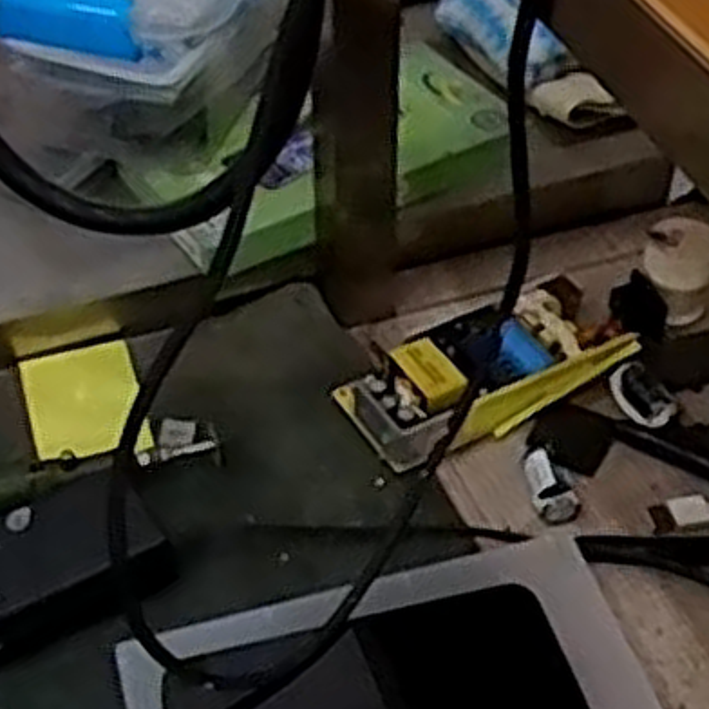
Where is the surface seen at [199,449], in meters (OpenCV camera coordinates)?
(-0.068, 0.042, 0.551)

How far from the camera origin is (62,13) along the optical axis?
0.584 metres

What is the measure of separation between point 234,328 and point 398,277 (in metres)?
0.089

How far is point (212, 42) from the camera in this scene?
0.589 m

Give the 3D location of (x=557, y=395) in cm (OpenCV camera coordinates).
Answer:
(9.2, 1.9, 57.1)

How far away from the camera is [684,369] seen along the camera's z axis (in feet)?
1.964

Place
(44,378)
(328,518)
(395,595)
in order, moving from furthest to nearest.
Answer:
1. (44,378)
2. (328,518)
3. (395,595)

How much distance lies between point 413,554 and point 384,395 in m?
0.079

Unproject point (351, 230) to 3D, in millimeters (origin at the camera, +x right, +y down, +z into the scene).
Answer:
(-1, -59, 608)

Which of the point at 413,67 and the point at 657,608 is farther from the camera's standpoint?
the point at 413,67

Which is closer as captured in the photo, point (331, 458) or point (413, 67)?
point (331, 458)

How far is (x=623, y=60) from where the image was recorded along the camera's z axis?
58.9 cm

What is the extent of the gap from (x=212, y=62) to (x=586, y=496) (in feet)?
0.873

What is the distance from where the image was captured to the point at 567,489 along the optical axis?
0.534 m

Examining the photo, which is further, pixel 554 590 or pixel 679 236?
pixel 679 236

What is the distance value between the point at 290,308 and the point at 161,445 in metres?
0.106

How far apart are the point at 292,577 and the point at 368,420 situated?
86mm

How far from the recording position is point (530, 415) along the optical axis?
0.573 m

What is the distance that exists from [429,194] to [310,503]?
18.1 centimetres

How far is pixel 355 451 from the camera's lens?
1.844 ft

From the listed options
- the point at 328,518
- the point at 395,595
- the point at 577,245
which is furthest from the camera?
the point at 577,245

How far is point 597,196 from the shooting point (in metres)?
0.662

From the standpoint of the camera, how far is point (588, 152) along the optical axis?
2.229 ft
